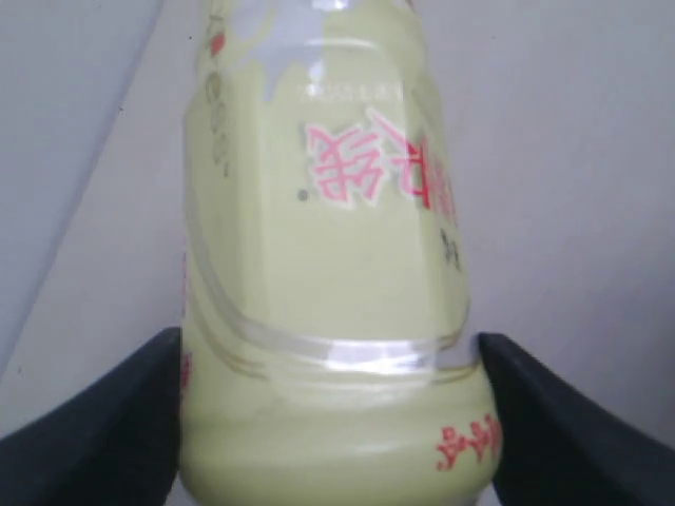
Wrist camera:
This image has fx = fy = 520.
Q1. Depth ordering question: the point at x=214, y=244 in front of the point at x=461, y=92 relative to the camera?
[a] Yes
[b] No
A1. [a] Yes

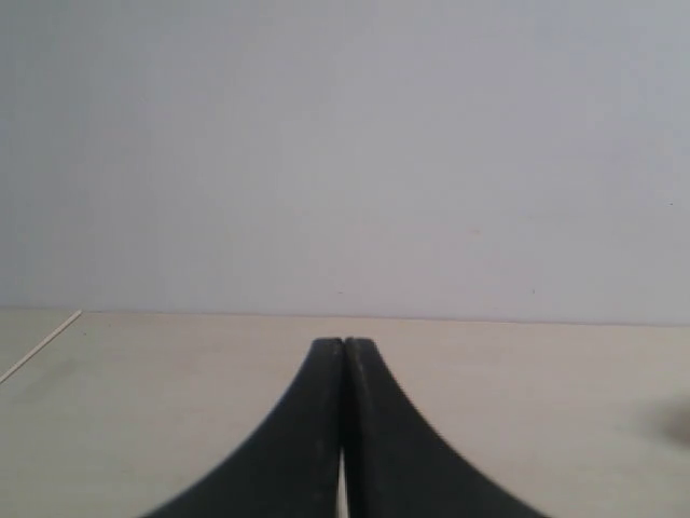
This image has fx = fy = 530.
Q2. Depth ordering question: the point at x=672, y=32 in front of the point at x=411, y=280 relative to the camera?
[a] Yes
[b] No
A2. [a] Yes

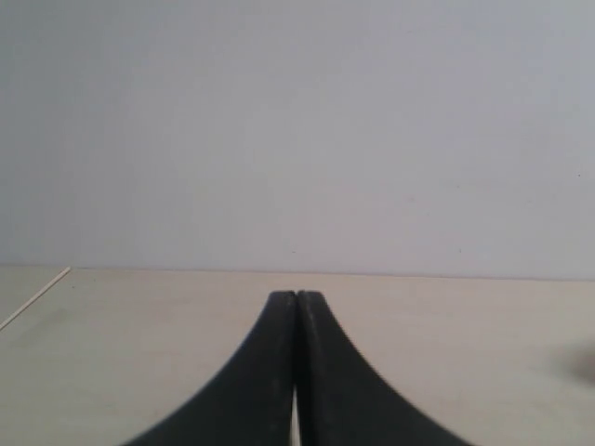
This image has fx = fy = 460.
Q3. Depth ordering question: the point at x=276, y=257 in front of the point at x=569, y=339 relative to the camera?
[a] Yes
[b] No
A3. [b] No

